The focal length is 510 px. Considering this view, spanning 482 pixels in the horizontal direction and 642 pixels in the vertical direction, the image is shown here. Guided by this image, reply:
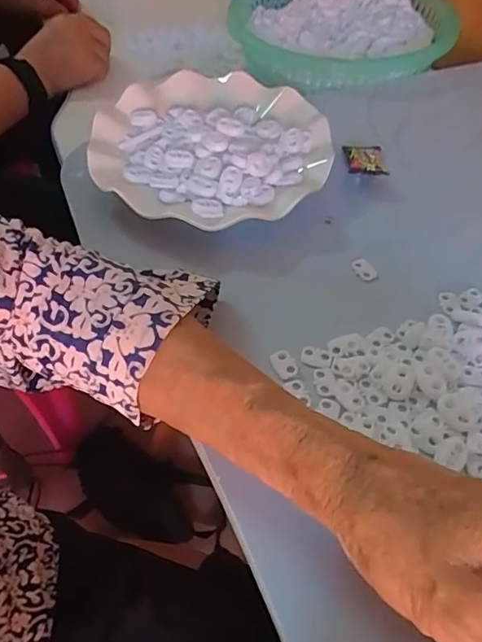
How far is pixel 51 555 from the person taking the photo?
15.49 inches

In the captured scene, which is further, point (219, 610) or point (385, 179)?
point (219, 610)

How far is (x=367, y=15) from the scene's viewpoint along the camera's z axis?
0.621 meters

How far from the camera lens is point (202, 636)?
0.440 metres

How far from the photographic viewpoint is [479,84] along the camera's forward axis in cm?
51.5

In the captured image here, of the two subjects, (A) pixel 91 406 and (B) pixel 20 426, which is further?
(A) pixel 91 406

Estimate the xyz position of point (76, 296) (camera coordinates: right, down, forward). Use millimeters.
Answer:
(-88, -13, 271)

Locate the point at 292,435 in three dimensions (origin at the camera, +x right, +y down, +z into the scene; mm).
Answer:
(21, 47, 208)

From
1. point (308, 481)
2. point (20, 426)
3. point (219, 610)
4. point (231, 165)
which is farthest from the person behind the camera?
point (20, 426)

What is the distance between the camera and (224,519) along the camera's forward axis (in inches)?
38.11

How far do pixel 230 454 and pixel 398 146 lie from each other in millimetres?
388

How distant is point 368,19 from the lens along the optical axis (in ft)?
2.024

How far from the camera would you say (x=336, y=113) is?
0.531 metres

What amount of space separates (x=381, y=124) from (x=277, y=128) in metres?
0.149

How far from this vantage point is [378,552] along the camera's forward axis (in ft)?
0.565

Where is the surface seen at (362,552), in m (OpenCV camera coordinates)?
(0.042, 0.081, 0.178)

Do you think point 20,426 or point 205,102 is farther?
point 20,426

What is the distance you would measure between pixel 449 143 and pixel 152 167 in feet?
0.954

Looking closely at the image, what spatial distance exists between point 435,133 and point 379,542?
1.454 ft

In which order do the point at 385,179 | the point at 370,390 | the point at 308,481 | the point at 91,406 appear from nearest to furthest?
the point at 308,481, the point at 370,390, the point at 385,179, the point at 91,406

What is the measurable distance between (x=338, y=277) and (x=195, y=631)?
329mm

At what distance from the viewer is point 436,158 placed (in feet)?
1.627
